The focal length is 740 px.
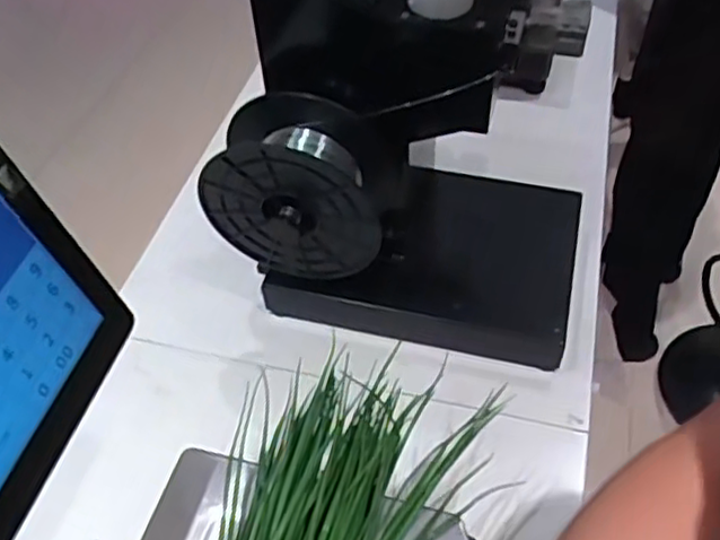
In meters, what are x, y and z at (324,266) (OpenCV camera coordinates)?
(-0.039, -0.005, 0.827)

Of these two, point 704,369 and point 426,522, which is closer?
point 426,522

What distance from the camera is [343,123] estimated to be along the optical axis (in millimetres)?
748

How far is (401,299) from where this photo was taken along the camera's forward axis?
2.754 ft

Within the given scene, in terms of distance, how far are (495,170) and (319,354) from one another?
34.0cm

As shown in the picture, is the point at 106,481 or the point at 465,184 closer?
the point at 106,481

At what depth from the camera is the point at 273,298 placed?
0.90 meters

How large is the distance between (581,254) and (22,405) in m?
0.72

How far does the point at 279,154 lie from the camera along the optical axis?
694mm

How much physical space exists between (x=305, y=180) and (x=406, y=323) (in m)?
0.23

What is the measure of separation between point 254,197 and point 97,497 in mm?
347

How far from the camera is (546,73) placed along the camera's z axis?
114.8 centimetres

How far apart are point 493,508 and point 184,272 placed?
46.5cm

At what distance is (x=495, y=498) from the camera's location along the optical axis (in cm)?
77.1

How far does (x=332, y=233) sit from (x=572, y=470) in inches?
14.08

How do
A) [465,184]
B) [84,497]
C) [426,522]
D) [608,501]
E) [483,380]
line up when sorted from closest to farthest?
[608,501]
[426,522]
[84,497]
[483,380]
[465,184]

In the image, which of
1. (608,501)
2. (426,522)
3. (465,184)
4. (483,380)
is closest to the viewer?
(608,501)

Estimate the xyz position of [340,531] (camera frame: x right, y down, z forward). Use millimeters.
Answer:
(-15, 195, 562)

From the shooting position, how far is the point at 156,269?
0.94 m

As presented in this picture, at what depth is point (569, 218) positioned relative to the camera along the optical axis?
38.63 inches

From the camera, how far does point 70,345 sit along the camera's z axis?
466 millimetres

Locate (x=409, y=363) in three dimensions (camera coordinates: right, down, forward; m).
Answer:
(0.056, 0.105, 0.841)

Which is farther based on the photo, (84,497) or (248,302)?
(248,302)
